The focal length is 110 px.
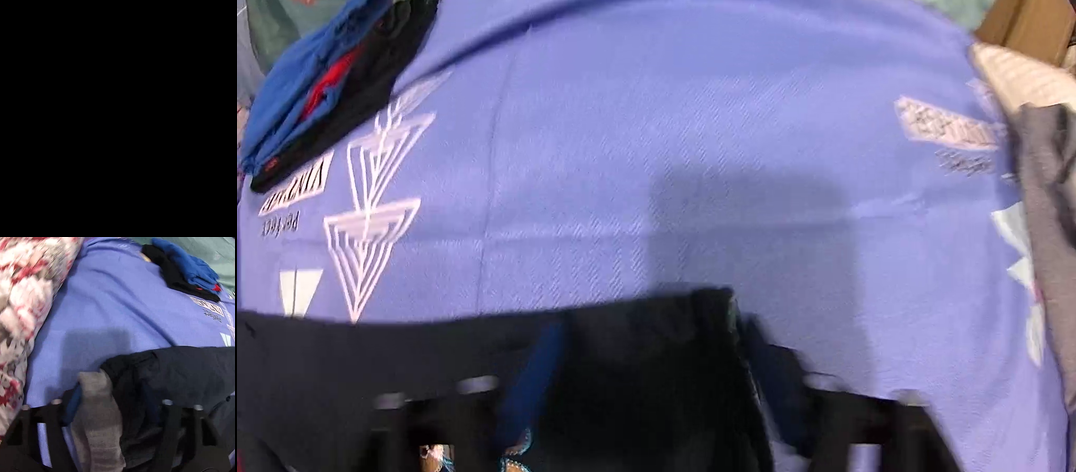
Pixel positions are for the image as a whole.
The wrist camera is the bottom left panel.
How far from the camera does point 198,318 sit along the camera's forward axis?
0.564 ft

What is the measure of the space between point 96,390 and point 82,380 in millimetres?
18

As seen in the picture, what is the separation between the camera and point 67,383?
112 mm

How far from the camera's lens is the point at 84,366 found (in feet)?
0.405

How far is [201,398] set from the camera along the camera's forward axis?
4.43 inches

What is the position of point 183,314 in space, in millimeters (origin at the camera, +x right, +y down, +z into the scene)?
(124, -73, 169)

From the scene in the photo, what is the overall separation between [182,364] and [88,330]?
0.441 feet

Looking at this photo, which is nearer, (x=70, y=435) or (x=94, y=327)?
(x=70, y=435)

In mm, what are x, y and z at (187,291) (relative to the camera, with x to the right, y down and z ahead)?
(164, -142, 186)

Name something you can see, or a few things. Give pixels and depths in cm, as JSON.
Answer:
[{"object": "lilac bedsheet", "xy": [111, 300], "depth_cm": 16.1}]

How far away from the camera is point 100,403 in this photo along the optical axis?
103mm

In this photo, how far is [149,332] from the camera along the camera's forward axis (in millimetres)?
151

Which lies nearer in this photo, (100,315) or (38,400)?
(38,400)

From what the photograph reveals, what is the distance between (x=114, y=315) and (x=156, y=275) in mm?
157

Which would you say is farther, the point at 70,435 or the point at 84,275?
the point at 84,275

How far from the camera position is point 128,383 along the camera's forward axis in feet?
0.380

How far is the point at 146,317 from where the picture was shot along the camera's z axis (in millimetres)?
157

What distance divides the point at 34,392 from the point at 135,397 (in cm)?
11.6
